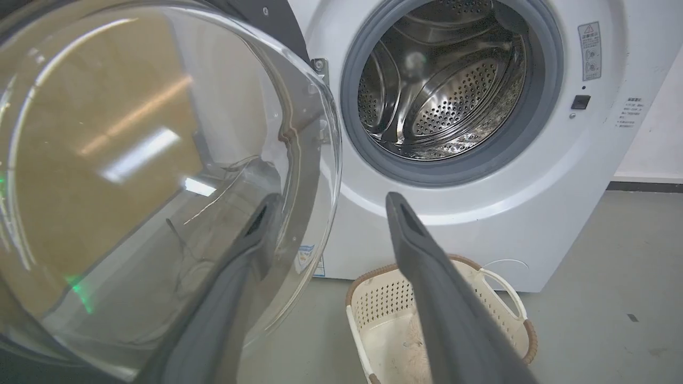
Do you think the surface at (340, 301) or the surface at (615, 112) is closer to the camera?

The nearer one is the surface at (615, 112).

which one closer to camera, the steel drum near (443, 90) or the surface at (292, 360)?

It looks like the surface at (292, 360) is nearer.

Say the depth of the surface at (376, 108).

Roughly 0.826 m.

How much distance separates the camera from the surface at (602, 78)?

0.372 m, roughly.

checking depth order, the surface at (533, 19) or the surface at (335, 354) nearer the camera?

The closer one is the surface at (533, 19).

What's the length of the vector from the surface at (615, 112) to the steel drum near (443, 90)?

My estimate is 0.439 m.

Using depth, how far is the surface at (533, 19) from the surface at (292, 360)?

Approximately 0.742 m.

